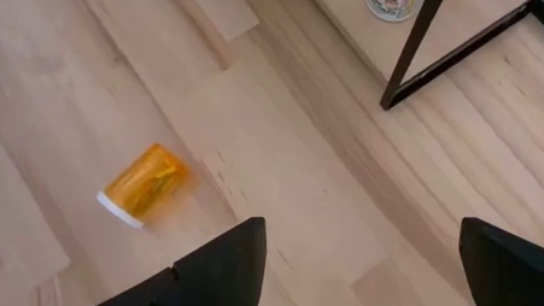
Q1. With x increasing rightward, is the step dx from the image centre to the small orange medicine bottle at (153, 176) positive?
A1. no

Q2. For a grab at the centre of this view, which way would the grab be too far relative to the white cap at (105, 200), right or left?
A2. right

